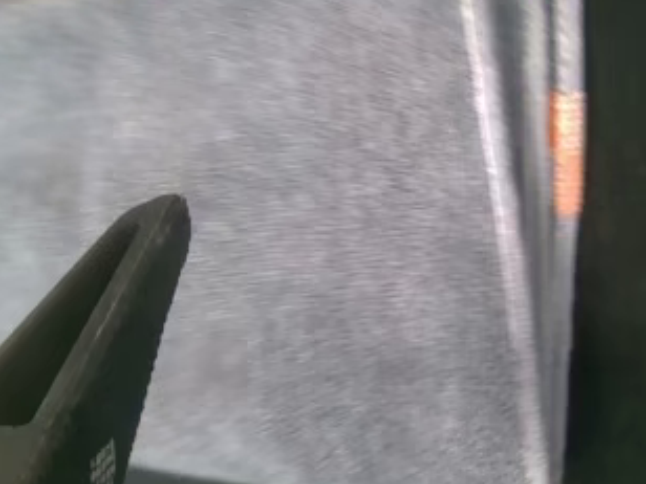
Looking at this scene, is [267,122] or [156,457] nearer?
[267,122]

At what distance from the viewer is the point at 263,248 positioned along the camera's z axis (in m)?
0.207

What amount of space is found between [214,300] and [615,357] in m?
0.120

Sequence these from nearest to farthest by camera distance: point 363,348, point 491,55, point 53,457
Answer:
point 53,457, point 491,55, point 363,348

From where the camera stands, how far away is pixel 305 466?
211 millimetres

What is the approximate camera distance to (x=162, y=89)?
8.40 inches

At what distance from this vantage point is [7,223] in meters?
0.245

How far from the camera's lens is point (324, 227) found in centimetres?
19.9

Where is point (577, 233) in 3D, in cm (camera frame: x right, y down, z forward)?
(6.9, -0.2, 17.8)

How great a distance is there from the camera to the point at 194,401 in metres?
0.224

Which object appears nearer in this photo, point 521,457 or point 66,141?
point 521,457

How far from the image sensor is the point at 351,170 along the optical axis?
0.194 m

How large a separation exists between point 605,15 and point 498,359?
0.095 meters

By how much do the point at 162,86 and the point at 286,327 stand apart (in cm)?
8.3

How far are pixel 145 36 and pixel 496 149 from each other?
11.3 cm

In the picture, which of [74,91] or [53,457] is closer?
[53,457]

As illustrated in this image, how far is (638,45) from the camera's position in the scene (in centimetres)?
16.7

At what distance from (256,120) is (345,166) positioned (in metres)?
0.031

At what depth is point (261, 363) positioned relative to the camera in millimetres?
213

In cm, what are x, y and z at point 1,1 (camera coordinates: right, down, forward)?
(-10.6, -7.9, 23.4)

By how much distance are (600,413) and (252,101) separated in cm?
13.2

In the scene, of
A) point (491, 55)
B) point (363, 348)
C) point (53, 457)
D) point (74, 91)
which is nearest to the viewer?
point (53, 457)

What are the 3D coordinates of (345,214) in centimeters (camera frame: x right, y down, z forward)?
(0.7, -0.8, 19.6)
